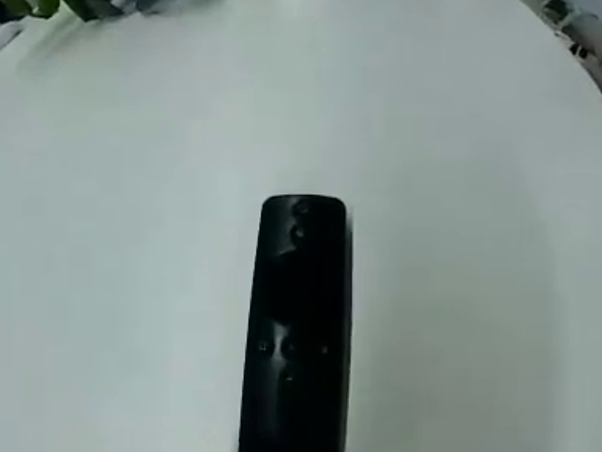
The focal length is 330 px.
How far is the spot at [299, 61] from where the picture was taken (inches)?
Depth: 9.0 inches.
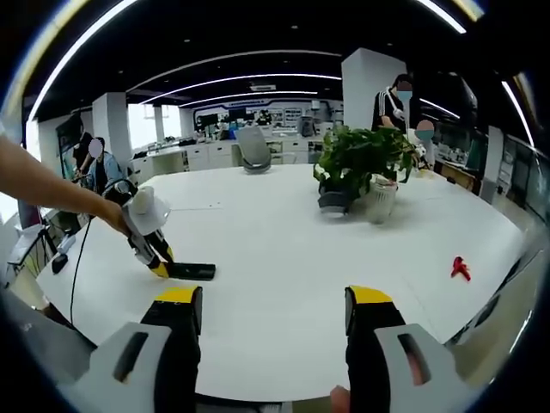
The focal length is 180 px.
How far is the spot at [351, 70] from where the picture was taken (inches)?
Depth: 81.1 inches.
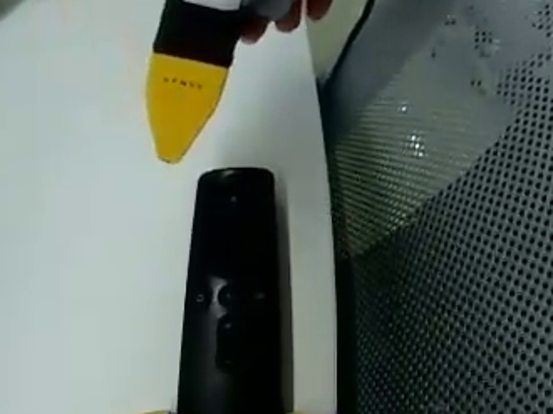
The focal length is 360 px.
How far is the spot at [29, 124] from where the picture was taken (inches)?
Depth: 8.2 inches.
